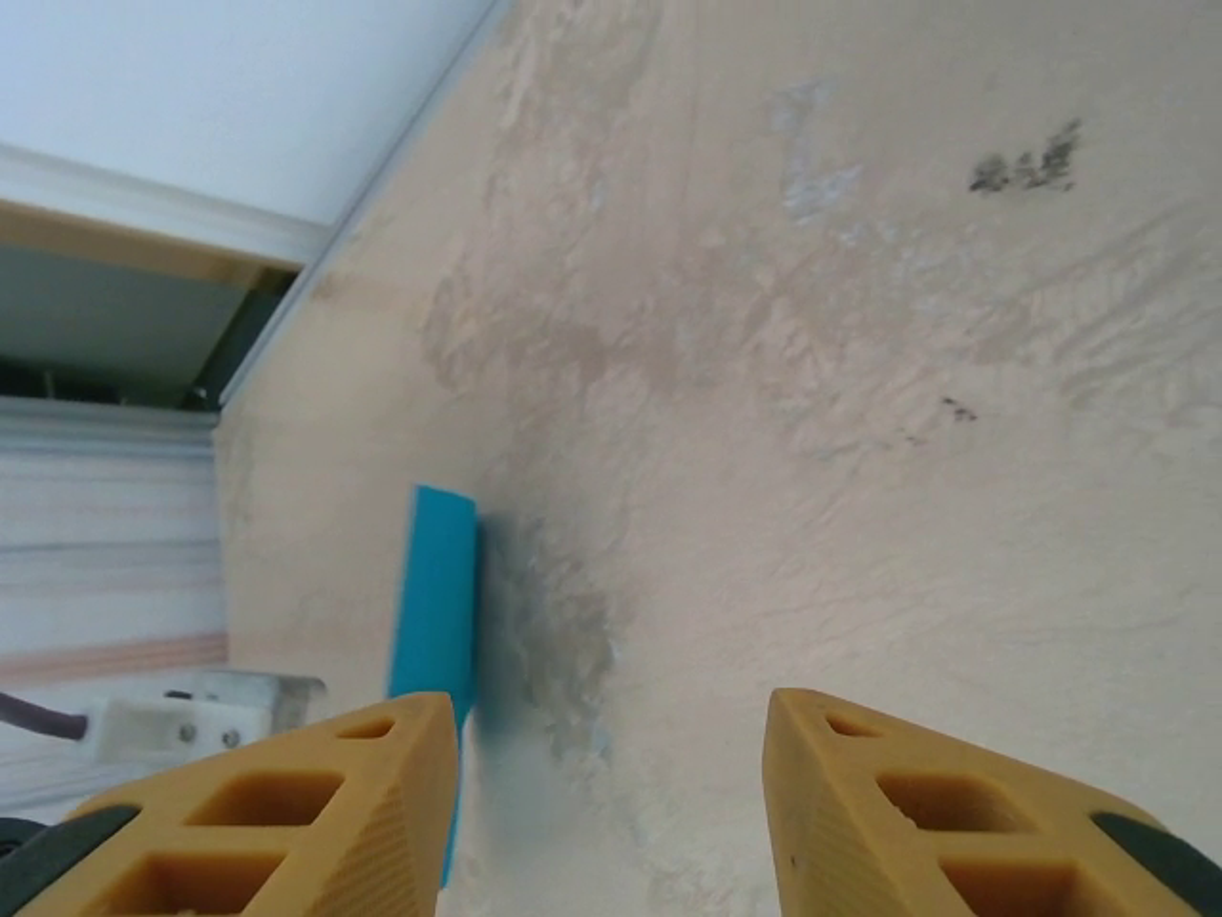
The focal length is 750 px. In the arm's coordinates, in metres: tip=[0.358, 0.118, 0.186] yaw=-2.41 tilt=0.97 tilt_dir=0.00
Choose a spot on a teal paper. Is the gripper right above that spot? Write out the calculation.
Teal paper: pixel (436, 595)
Spot straight below the gripper: (1070, 626)
Offset right in the image ≈ -0.275 m
Offset up in the image ≈ -0.003 m
Image right, in the arm's axes = (cos(yaw), sin(yaw)) = (cos(-2.41), sin(-2.41)) = (-0.744, -0.668)
Image up, in the arm's axes = (-sin(yaw), cos(yaw)) = (0.668, -0.744)
Move = offset right × image right + offset up × image up = -0.275 × (-0.744, -0.668) + (-0.003) × (0.668, -0.744) = (0.203, 0.186) m
New position = tip + move = (0.358, 0.118) + (0.203, 0.186) = (0.561, 0.304) m
Distance to move = √(0.203² + 0.186²) = 0.275 m
Lined up (within 0.02 m)? 0.275 ≥ 0.02, so no
